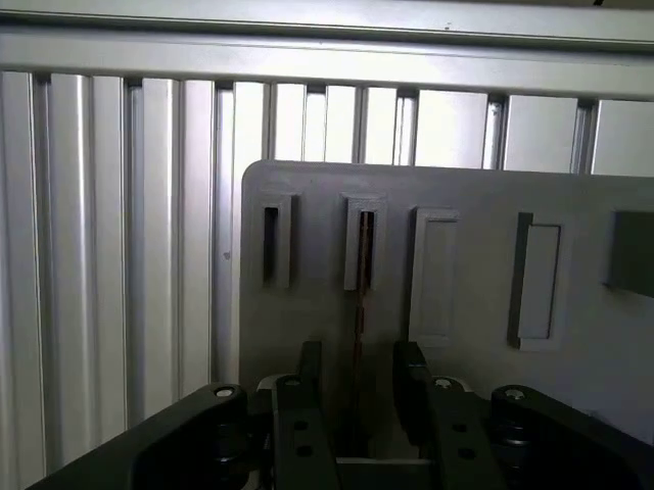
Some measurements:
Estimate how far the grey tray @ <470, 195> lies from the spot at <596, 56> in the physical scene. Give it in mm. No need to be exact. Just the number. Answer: 84
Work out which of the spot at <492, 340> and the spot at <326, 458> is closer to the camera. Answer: spot at <326, 458>
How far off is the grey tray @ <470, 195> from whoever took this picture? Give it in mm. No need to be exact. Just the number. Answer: 169
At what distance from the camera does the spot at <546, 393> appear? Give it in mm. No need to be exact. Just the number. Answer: 181
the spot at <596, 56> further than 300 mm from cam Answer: No
